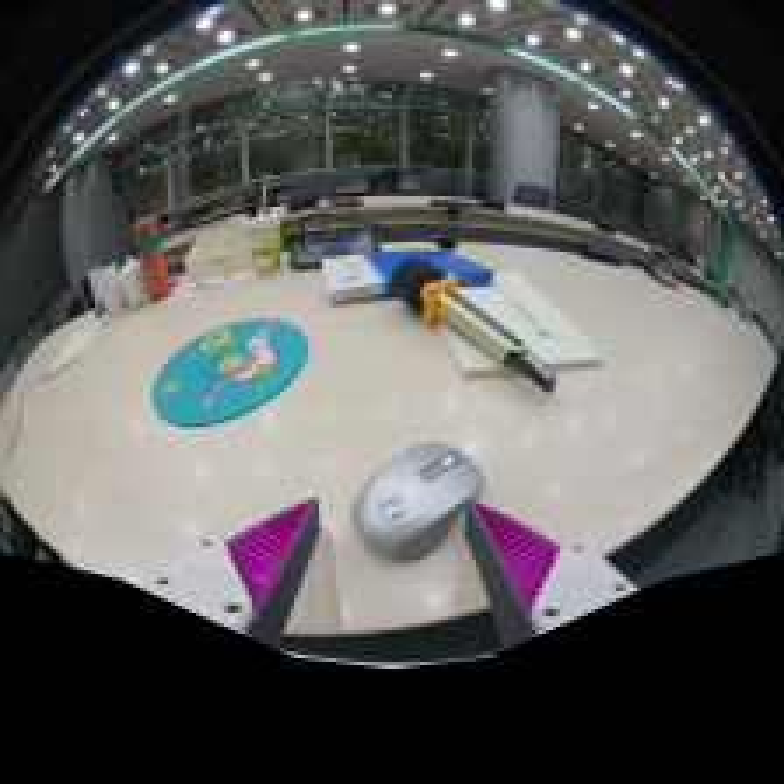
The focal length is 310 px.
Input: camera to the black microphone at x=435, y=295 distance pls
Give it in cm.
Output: 37.0
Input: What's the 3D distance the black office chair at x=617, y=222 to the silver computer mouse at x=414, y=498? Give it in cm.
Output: 427.0
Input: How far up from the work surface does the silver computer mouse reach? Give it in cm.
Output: 3.2
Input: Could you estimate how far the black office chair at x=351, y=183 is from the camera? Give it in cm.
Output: 360.8
